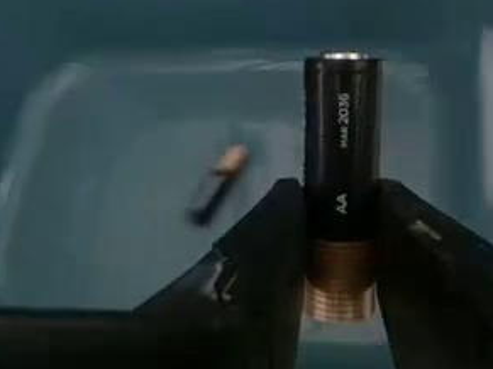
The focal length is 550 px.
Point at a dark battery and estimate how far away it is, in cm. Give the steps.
Position in the image: (339, 73)
Edges: (340, 241), (343, 53)
Size in pixels = √((343 - 340)² + (241 - 53)²) = 188 px
Physical size ≈ 3.2 cm
Depth = focal length × physical size / size in pixels = 550 × 3.2 / 188 = 9.4 cm
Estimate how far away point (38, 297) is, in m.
0.283
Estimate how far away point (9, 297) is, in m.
0.282
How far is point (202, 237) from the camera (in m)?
0.277
